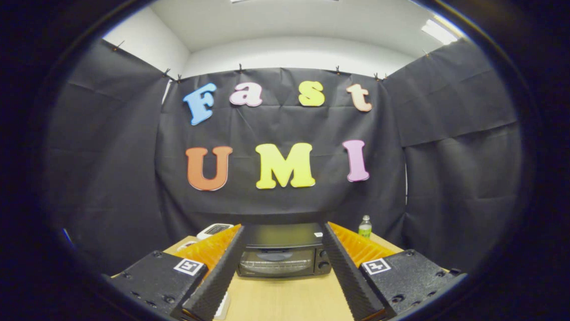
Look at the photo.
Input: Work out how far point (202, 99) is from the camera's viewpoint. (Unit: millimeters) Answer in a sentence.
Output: From where the picture was taken, point (202, 99) is about 1000 mm away.
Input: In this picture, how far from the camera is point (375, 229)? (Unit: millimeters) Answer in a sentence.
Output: Looking through the camera, point (375, 229) is about 871 mm away.
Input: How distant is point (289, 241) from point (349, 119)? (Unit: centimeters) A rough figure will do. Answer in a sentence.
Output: The straight-line distance between point (349, 119) and point (289, 241) is 97 cm.
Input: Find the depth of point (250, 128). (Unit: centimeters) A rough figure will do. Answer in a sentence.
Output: Seen from the camera, point (250, 128) lies at a depth of 100 cm.
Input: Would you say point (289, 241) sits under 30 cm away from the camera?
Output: no
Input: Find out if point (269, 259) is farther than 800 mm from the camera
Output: no
